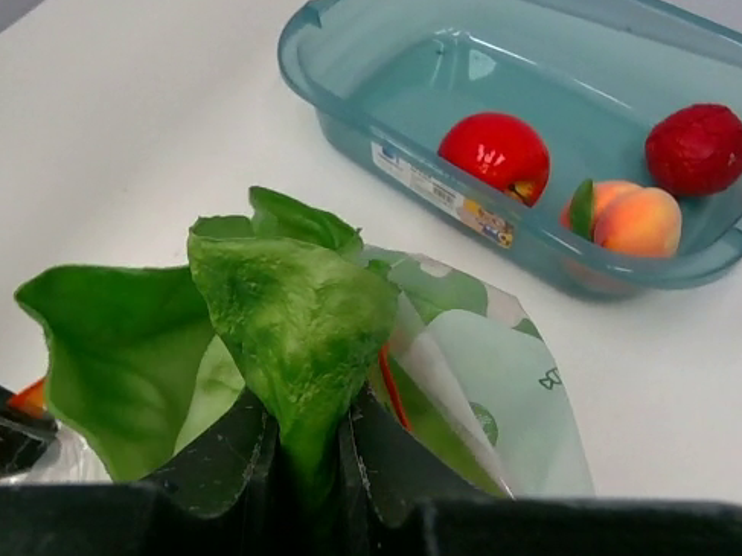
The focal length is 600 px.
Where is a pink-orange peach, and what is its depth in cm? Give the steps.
Position in the image: (639, 224)
Edge pixels: (596, 222), (681, 222)
Apparent size = 681 − 596 = 85 px
Physical size ≈ 5.3 cm
Distance from the camera = focal length × physical size ÷ apparent size = 600 × 5.3 ÷ 85 = 37.4 cm
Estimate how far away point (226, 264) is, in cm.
10.4
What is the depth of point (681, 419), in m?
0.374
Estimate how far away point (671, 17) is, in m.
0.456
